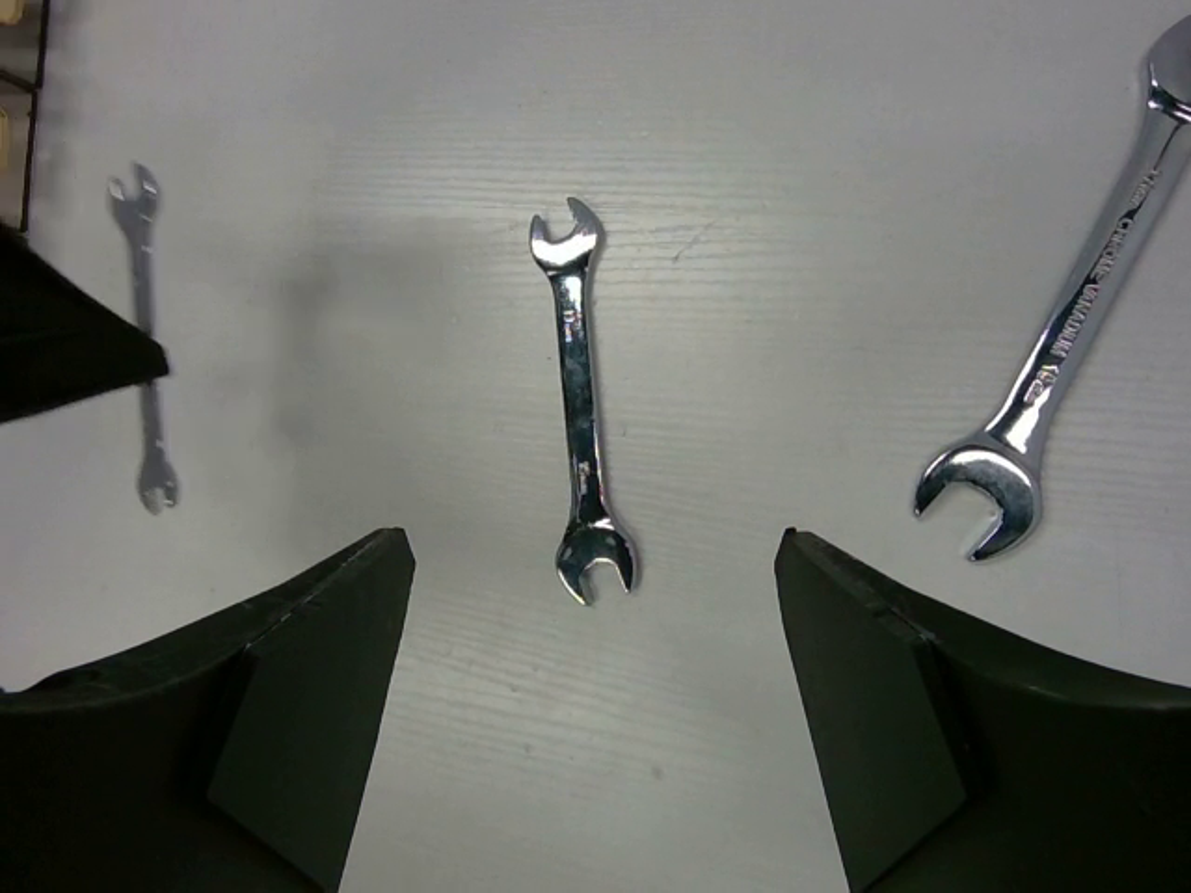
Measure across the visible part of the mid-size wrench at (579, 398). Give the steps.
Physical span: about 12.8 cm
Endpoints: (564, 238), (595, 562)
Span in pixels = sqrt((595 - 564)^2 + (562 - 238)^2) = 325 px
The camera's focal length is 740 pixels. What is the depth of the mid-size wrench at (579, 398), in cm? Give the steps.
Depth = focal length * physical span / span in pixels = 740 * 12.8 / 325 = 29.1 cm
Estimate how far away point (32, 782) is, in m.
0.053
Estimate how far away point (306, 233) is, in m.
0.333
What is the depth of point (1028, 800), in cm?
6.1
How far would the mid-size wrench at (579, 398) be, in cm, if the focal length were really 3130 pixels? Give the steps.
Depth = focal length * physical span / span in pixels = 3130 * 12.8 / 325 = 123.3 cm
